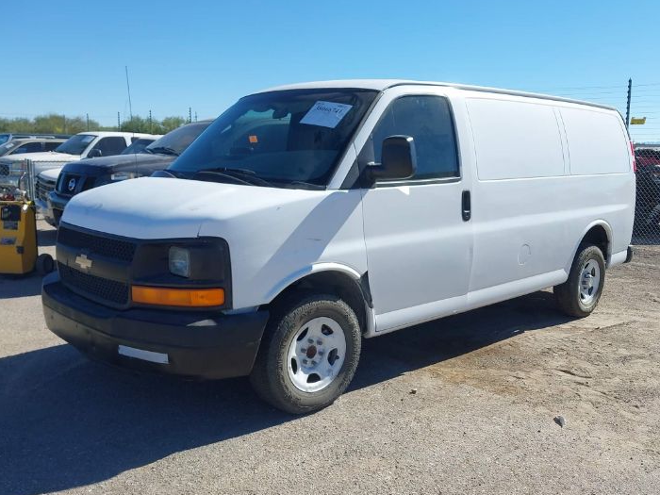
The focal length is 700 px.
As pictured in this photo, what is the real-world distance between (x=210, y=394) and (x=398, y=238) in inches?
68.2

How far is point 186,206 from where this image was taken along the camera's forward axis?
426 cm

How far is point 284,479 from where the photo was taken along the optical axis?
12.4ft

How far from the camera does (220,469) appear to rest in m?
3.89

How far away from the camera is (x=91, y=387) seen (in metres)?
5.04

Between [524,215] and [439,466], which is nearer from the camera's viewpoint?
[439,466]

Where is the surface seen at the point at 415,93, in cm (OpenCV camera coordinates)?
(64, -116, 525)

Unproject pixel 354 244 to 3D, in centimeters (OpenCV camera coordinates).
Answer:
(17, -2, 469)

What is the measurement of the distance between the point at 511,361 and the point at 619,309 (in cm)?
258

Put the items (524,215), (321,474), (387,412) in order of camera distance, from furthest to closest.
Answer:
(524,215) → (387,412) → (321,474)

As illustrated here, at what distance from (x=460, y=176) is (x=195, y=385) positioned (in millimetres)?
2554

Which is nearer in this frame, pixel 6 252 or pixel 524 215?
pixel 524 215

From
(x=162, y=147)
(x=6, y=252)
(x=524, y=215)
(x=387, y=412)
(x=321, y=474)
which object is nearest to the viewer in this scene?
(x=321, y=474)

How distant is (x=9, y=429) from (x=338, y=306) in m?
2.18

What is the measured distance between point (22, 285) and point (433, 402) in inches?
225

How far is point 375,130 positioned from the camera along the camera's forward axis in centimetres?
490

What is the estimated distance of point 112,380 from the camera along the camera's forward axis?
5.15 metres

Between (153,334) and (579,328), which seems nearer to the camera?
(153,334)

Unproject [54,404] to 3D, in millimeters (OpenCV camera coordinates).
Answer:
(-1858, 1062, 4731)

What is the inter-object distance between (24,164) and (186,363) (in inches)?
411

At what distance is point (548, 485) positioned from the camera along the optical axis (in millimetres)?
3764

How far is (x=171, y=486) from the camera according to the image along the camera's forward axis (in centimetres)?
370

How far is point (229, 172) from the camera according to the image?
4.97 meters
